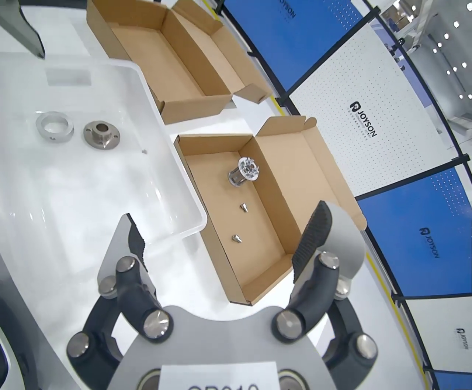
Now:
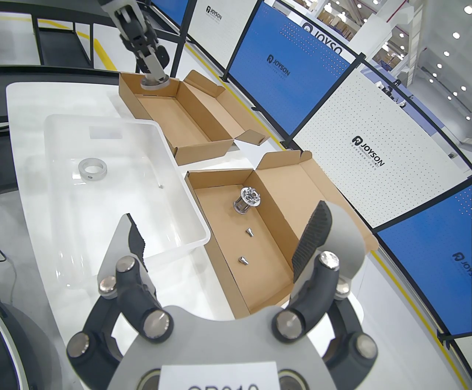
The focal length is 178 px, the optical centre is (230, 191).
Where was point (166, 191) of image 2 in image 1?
[151, 158]
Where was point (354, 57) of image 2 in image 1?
[368, 10]
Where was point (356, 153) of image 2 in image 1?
[351, 120]
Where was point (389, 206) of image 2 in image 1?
[371, 177]
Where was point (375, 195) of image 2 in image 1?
[360, 165]
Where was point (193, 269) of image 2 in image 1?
[185, 251]
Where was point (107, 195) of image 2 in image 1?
[77, 162]
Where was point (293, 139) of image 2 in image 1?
[290, 96]
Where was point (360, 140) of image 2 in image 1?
[357, 106]
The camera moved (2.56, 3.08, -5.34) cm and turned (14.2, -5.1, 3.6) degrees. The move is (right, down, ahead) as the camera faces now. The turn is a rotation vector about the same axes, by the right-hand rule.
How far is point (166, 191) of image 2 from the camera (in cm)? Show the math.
Match in image 1: (151, 158)
Lens distortion: small
Corrected for the turn = (151, 158) rotated by (-14.2, 5.1, -3.6) degrees = (170, 207)
Shift in y = 207 - 191 = 16 px
Pixels from centre = 207 - 191 = 16 px
Depth = (focal length · move down - pixels from centre · move ahead) / shift = (178 · 3.08 - 16 · (-5.34)) / 16 = (548.24 - (-85.44)) / 16 = 633.68 / 16 = 39.6 cm
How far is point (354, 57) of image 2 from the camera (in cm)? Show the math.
Match in image 1: (368, 10)
Lens distortion: too large to triangulate
Depth by eye ≈ 157.6 cm
